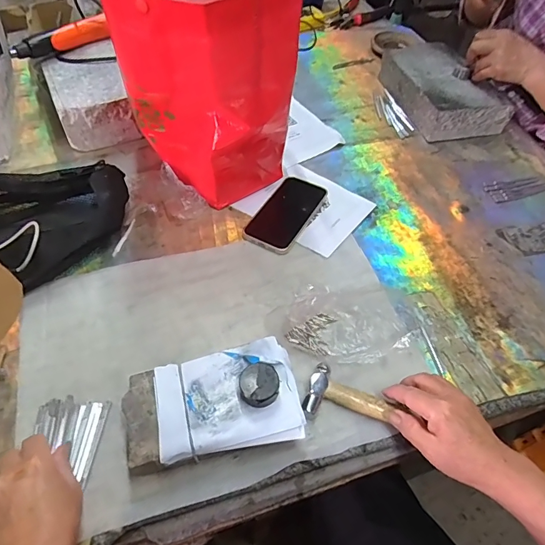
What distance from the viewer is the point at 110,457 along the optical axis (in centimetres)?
40.3

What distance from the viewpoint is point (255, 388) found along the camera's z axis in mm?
391

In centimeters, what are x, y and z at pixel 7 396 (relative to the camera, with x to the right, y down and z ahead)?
(-28.2, 13.2, 43.7)

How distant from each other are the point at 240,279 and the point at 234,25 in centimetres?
28.7

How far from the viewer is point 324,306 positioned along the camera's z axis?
0.514 meters

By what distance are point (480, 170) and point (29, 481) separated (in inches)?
29.12

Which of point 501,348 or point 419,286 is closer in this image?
point 501,348

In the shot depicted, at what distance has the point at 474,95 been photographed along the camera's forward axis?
2.360 ft

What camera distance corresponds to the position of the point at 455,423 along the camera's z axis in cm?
36.1

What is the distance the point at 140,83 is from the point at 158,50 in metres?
0.070

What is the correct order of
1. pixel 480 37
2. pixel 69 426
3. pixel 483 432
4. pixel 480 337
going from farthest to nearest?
pixel 480 37
pixel 480 337
pixel 69 426
pixel 483 432

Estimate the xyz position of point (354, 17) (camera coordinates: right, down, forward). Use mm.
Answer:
(197, -618, 995)

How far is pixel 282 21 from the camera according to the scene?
0.447 meters

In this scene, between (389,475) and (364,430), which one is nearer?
(364,430)

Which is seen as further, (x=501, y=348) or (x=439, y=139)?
(x=439, y=139)

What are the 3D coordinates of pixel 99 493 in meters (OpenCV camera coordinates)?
(-0.161, 0.205, 0.382)

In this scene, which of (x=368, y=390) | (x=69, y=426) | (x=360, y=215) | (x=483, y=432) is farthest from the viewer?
(x=360, y=215)

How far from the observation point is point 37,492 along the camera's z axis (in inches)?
12.54

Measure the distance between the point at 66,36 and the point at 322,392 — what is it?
686 mm

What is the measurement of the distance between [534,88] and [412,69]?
0.204 m

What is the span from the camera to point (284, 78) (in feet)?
1.691

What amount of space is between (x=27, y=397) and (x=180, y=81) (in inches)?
15.11

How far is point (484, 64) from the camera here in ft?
2.285
